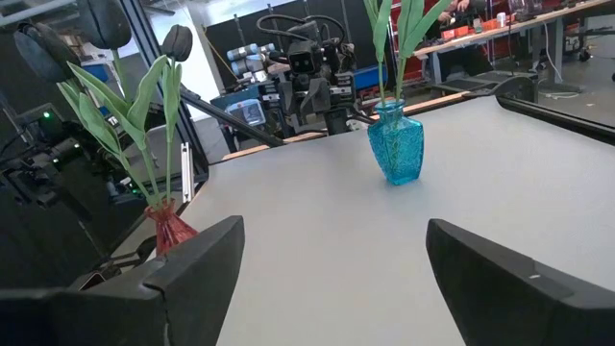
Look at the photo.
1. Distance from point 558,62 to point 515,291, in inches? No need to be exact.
Measured in 3D, the distance from point 515,291 to point 558,62 is 167 in.
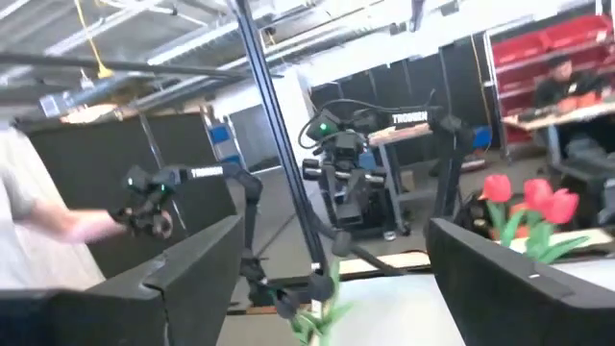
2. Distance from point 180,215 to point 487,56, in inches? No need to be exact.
Measured in 3D, the distance from point 487,56 to point 180,215 is 163 in.
